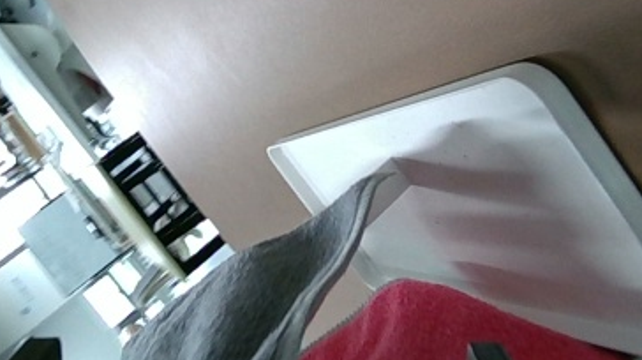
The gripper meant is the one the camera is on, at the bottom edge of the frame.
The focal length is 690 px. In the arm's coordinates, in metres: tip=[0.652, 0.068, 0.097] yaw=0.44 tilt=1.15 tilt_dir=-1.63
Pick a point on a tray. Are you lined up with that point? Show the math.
Tray: at (568, 228)
Going straight down, the gripper lands at: (267, 352)
Error right in the image ≈ 0.030 m
Error up in the image ≈ -0.034 m (as if seen from straight overhead; perspective puts the point's pixel above the landing spot)
Image right, in the arm's axes = (cos(yaw), sin(yaw)) = (cos(0.44), sin(0.44)) = (0.905, 0.426)
Image up, in the arm's axes = (-sin(yaw), cos(yaw)) = (-0.426, 0.905)
Move = error right × image right + error up × image up = 0.030 × (0.905, 0.426) + (-0.034) × (-0.426, 0.905) = (0.042, -0.018) m
Target = tip + move = (0.652, 0.068) + (0.042, -0.018) = (0.694, 0.050) m
Length of the move = √(0.042² + (-0.018)²) = 0.046 m
Lined up (within 0.02 m)? 0.046 ≥ 0.02, so no
